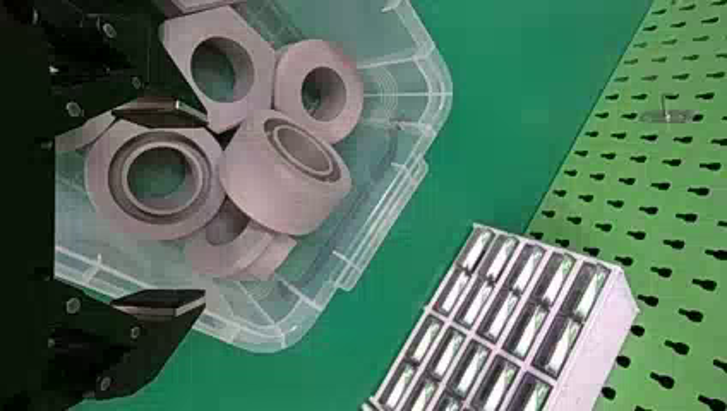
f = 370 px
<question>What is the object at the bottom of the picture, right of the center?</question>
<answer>A pale rack with a grid of rectangular compartments</answer>
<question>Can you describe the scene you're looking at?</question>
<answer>A clear plastic container holding several thick grayish ring-shaped and nut-shaped parts sits on a green surface, with your black gripper reaching in from the left. Toward the bottom right is a pale rack divided into a grid of rectangular compartments. A green panel with dark slots runs along the right side.</answer>
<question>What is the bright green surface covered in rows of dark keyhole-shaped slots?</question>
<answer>A perforated green panel, like a pegboard</answer>
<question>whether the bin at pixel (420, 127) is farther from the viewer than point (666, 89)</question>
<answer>nope</answer>
